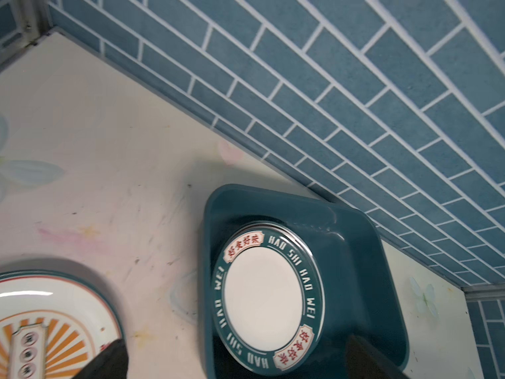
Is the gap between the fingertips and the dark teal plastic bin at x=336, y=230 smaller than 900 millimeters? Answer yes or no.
Yes.
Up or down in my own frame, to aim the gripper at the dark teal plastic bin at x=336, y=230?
Down.
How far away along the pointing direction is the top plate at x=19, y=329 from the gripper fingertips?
~3.7 inches.
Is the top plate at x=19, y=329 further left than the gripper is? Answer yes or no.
Yes.
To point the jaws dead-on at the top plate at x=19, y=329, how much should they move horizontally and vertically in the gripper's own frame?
Left: 8.4 inches; down: 4.1 inches.
